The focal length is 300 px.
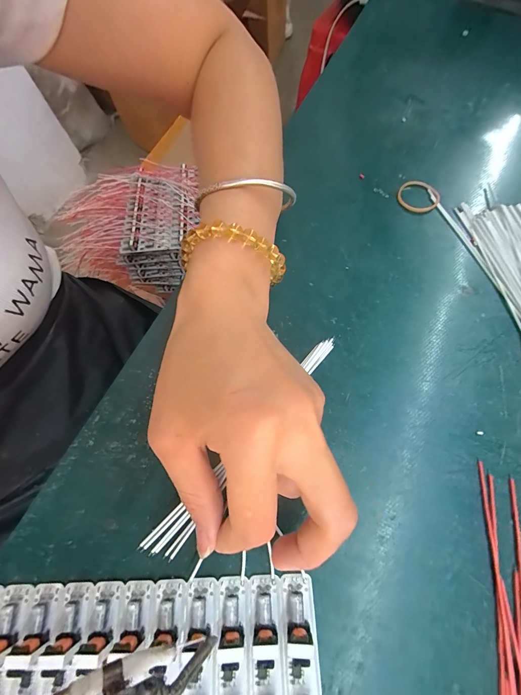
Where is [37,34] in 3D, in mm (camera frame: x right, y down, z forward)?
(-127, -178, 170)

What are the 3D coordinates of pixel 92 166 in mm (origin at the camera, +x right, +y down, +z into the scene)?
(-177, -191, 316)

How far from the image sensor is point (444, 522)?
0.494 ft

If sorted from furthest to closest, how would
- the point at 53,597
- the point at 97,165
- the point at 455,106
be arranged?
the point at 97,165
the point at 455,106
the point at 53,597

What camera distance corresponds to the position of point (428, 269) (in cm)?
19.9

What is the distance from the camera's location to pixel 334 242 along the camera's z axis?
21.4 cm

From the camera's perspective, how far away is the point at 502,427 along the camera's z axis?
0.537ft

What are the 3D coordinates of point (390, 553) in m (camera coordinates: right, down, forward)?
(0.064, 0.101, 0.147)

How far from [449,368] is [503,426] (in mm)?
39

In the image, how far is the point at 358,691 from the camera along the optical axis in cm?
12.9

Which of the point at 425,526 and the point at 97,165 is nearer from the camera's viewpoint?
the point at 425,526

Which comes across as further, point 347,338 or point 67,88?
point 67,88

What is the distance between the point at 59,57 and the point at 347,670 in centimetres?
44.0

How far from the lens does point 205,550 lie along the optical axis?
132 mm

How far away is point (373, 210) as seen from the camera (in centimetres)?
22.2

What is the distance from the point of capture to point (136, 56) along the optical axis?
0.222 m

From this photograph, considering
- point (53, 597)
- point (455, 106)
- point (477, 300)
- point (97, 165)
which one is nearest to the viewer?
point (53, 597)

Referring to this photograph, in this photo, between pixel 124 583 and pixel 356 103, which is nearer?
pixel 124 583

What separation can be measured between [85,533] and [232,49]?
11.97 inches

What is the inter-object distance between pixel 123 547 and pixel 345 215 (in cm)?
25.0

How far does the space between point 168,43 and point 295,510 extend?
308mm

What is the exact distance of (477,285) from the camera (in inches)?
7.61
